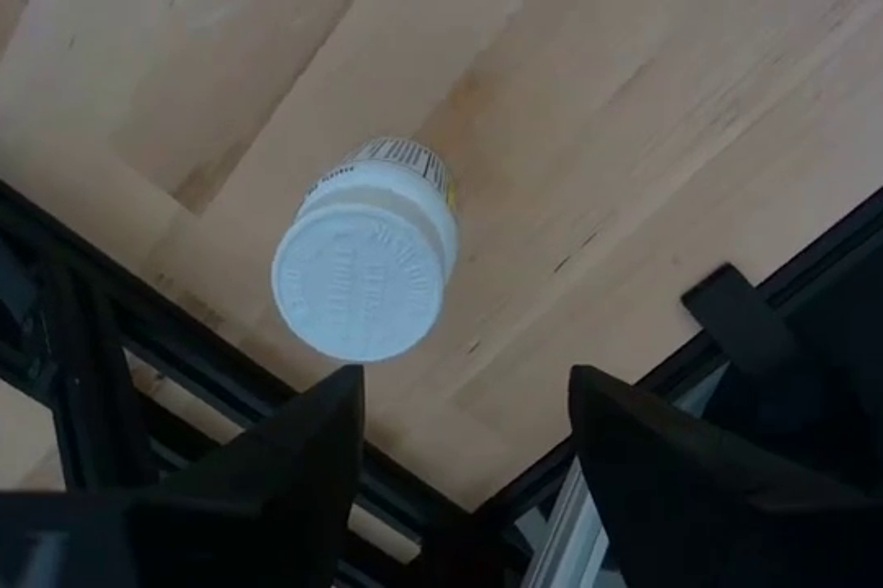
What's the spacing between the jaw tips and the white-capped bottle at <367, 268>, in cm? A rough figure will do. 5
